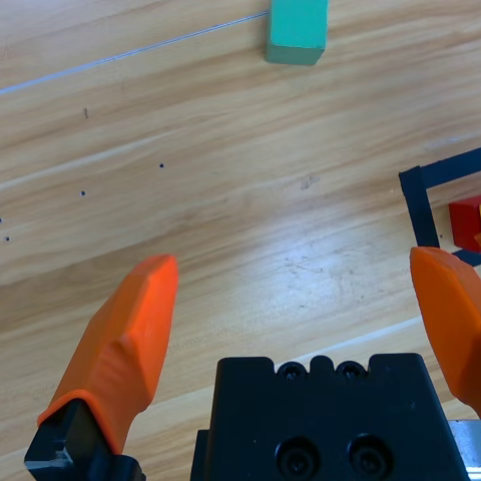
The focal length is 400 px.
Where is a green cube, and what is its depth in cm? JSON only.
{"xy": [299, 30], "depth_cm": 27.7}
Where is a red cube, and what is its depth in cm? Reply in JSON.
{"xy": [472, 223], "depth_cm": 31.8}
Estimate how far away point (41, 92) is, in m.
0.304
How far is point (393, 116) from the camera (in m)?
0.332
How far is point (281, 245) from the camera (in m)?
0.338
